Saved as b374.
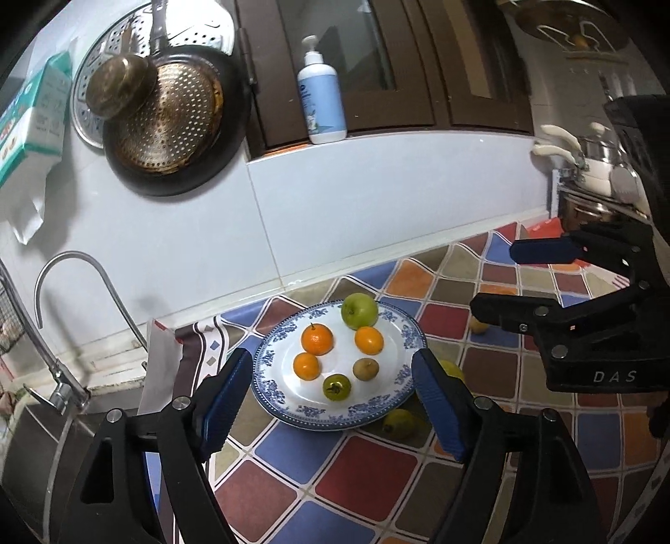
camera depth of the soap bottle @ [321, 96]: 303 mm.
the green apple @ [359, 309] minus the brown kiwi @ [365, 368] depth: 66 mm.
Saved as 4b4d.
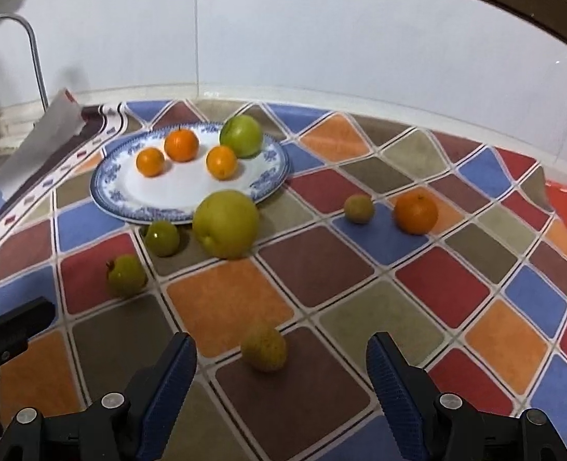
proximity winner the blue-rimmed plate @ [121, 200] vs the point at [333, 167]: The blue-rimmed plate @ [121, 200].
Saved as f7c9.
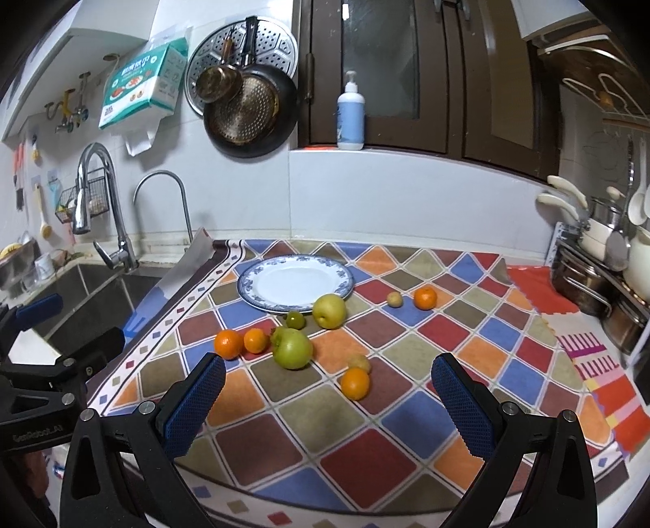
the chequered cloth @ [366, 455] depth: 196 mm.
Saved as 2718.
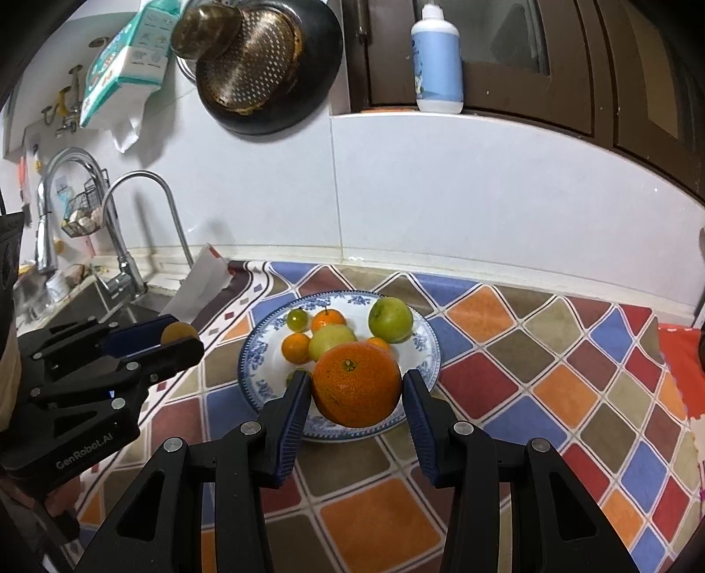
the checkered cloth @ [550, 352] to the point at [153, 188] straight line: 750 mm.
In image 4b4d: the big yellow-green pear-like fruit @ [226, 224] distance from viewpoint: 219 mm.
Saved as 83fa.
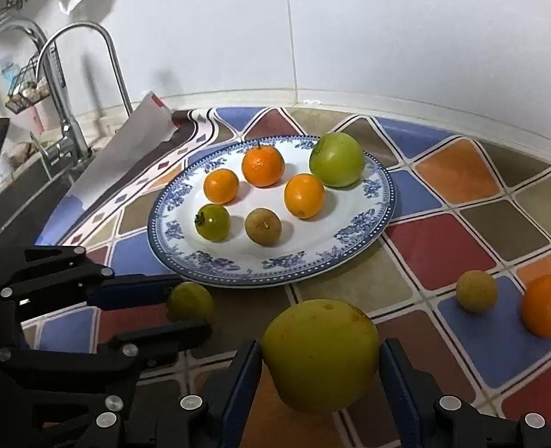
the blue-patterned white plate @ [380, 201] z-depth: 231 mm.
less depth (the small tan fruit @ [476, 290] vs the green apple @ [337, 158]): The small tan fruit.
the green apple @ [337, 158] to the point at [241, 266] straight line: 119 mm.
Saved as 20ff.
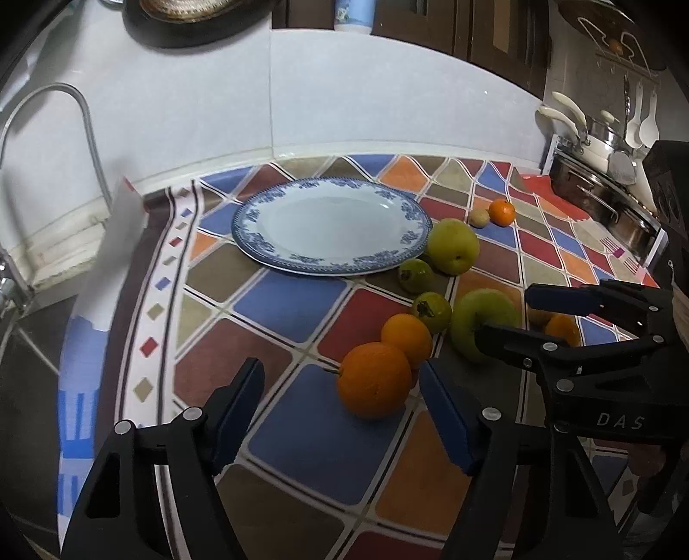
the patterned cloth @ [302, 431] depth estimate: 130 mm.
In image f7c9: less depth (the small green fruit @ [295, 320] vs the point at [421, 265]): The small green fruit @ [295, 320].
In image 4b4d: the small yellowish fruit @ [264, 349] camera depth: 166 mm.
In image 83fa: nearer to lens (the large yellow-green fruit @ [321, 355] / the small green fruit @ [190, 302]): The large yellow-green fruit.
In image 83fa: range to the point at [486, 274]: 148 mm.
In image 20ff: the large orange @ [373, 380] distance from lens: 120 mm.
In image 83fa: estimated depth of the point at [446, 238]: 204 mm.
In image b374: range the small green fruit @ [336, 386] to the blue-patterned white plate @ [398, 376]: 68 mm.
